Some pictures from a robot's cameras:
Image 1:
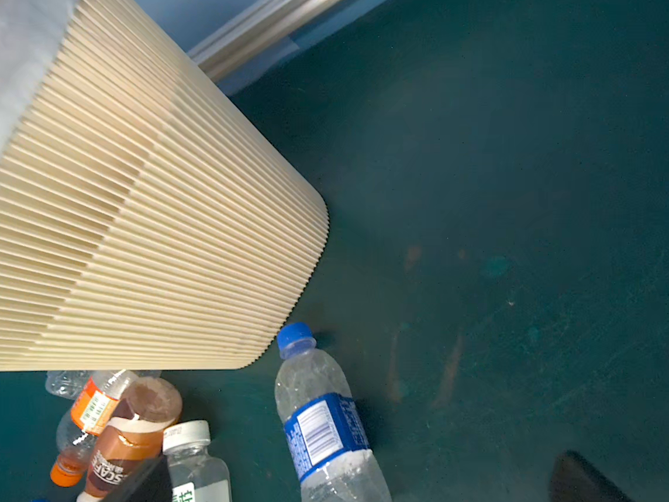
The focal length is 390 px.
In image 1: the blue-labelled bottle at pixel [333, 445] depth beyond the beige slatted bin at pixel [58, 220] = 76 millimetres
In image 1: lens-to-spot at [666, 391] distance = 231 millimetres
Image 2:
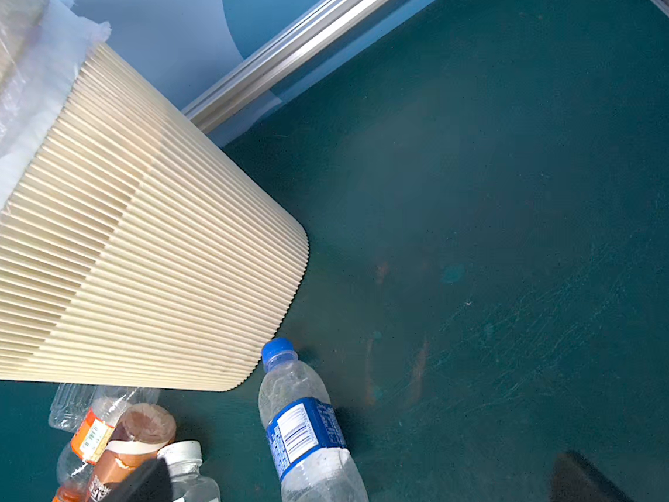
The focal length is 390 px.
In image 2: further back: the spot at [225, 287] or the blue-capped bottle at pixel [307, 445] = The spot at [225, 287]
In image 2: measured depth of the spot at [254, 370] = 414 millimetres
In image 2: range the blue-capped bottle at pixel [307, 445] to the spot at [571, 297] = 219 millimetres
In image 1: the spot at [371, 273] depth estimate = 354 millimetres
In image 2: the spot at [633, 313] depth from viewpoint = 258 millimetres
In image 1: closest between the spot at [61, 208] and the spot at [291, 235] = The spot at [61, 208]
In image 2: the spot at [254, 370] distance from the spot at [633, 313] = 333 millimetres
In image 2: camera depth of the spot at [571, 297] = 281 millimetres
